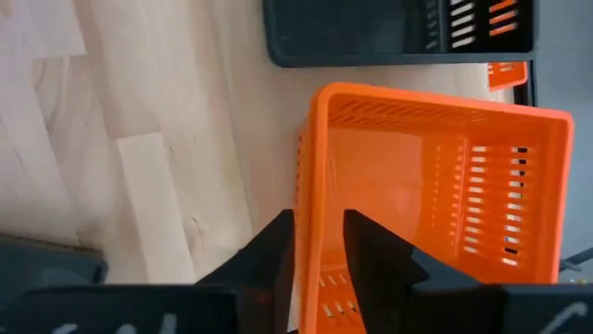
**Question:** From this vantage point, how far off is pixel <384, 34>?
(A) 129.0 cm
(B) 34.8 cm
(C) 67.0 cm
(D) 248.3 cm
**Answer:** B

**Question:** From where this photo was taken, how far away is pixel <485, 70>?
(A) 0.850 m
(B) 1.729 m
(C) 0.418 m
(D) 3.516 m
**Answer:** C

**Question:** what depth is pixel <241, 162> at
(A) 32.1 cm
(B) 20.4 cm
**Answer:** A

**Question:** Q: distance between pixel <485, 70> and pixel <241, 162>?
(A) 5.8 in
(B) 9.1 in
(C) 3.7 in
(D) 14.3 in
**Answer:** D

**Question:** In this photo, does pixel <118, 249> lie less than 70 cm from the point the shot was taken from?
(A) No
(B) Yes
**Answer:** B

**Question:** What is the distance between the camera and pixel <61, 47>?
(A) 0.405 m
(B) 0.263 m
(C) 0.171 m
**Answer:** B

